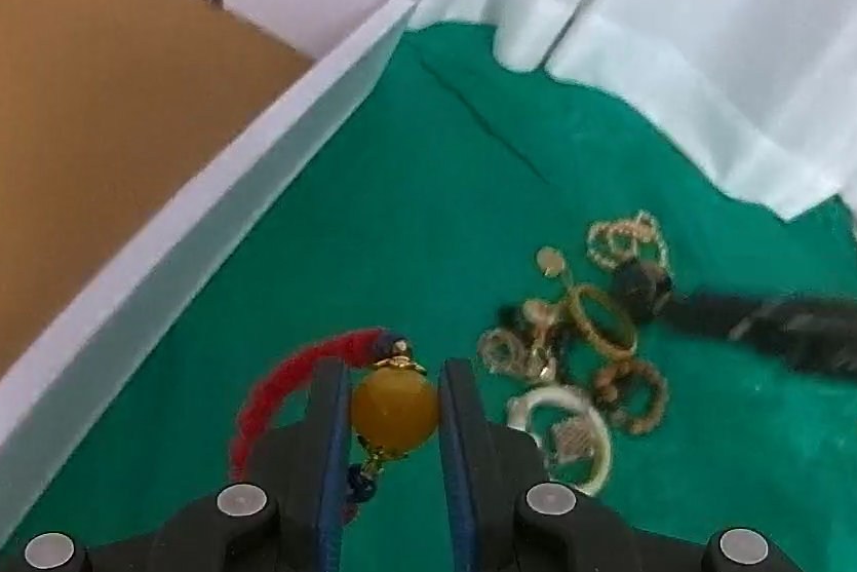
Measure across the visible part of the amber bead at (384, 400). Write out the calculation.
Actual span: about 1.6 cm
Edge pixels: (362, 378), (424, 441)
Span in the image = sqrt((424 - 362)^2 + (441 - 378)^2) = 88 px
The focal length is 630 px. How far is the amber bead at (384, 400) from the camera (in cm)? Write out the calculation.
Depth = focal length * actual span / span in the image = 630 * 1.6 / 88 = 11.5 cm
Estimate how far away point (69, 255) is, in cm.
31.5
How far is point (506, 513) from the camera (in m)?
0.08
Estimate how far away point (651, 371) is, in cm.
43.8
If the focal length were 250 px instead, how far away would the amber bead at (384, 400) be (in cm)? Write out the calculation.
Depth = focal length * actual span / span in the image = 250 * 1.6 / 88 = 4.5 cm
